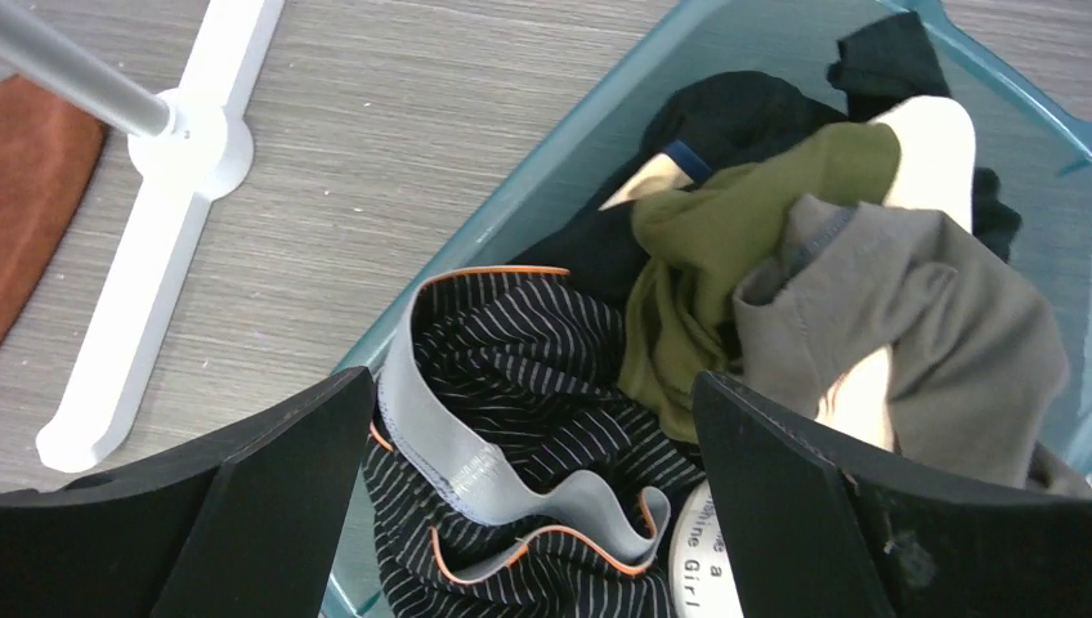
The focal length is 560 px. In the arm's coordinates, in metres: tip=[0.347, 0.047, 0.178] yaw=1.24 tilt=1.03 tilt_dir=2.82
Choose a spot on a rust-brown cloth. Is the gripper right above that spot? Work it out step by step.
Rust-brown cloth: at (50, 134)
Going straight down, the gripper lands at: (534, 389)
Offset right in the image ≈ -0.286 m
Offset up in the image ≈ 0.152 m
Image right, in the arm's axes = (cos(yaw), sin(yaw)) = (cos(1.24), sin(1.24)) = (0.325, 0.946)
Image up, in the arm's axes = (-sin(yaw), cos(yaw)) = (-0.946, 0.325)
Move = offset right × image right + offset up × image up = -0.286 × (0.325, 0.946) + 0.152 × (-0.946, 0.325) = (-0.237, -0.221) m
Goal = tip + move = (0.347, 0.047) + (-0.237, -0.221) = (0.110, -0.174) m
Length of the move = √((-0.237)² + (-0.221)²) = 0.324 m
Lined up (within 0.02 m)? 0.324 ≥ 0.02, so no
